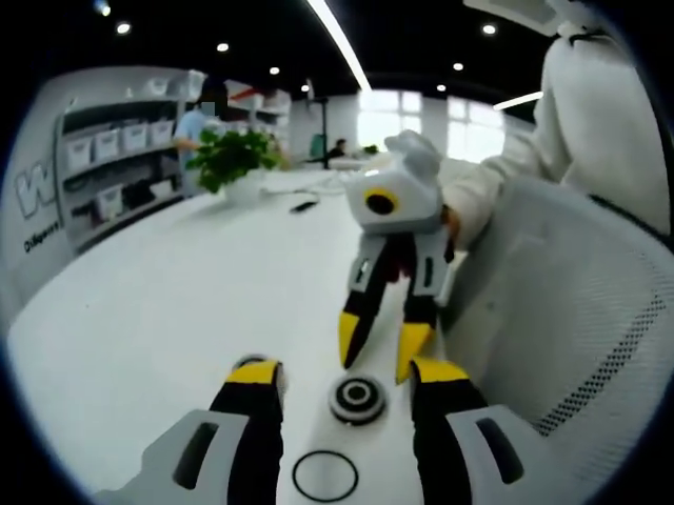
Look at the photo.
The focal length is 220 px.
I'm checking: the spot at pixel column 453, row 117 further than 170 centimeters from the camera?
Yep

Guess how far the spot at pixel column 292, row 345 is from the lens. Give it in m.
0.208

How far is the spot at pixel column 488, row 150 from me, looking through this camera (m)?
3.909

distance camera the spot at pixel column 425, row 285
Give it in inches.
6.6

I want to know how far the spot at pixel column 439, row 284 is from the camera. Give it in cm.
16.1

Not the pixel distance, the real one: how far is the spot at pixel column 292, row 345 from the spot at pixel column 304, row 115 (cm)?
541.0

